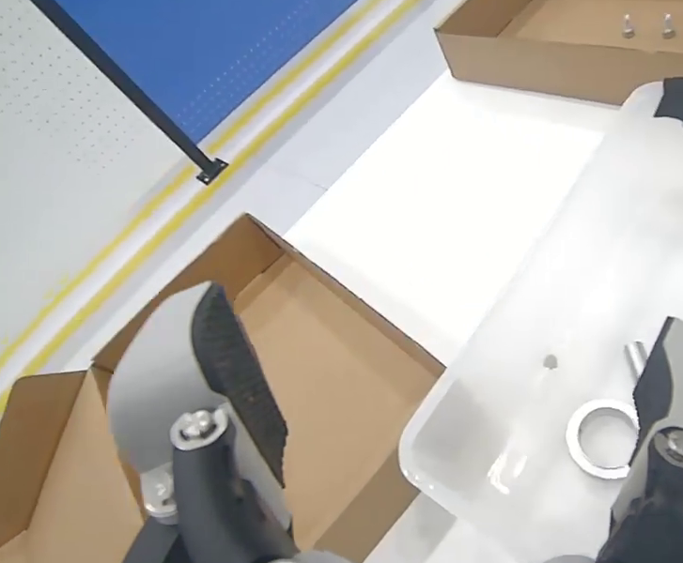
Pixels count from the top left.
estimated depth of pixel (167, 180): 2.0 metres.
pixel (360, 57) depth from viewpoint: 2.1 metres.
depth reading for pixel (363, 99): 1.8 metres.
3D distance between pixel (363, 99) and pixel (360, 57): 0.4 metres.
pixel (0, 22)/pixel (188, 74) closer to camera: Pixel (0, 22).
